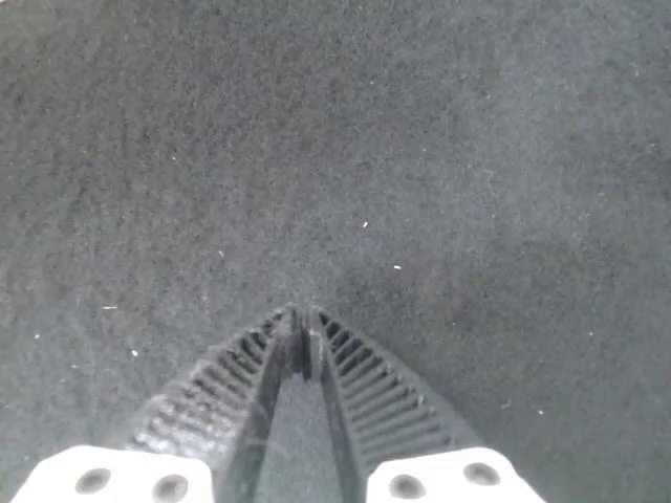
The point at (x=475, y=402) lies at roughly 15 cm from the camera.
From the viewpoint of this photo, the point at (x=211, y=171) is 15 cm away.
The point at (x=244, y=282) is at a depth of 15 cm.
Seen from the camera, the point at (x=666, y=66) lies at a depth of 15 cm.
The point at (x=445, y=95) has a depth from the camera of 16 cm.
The depth of the point at (x=165, y=196) is 15 cm.
The point at (x=307, y=214) has a depth from the camera of 15 cm.
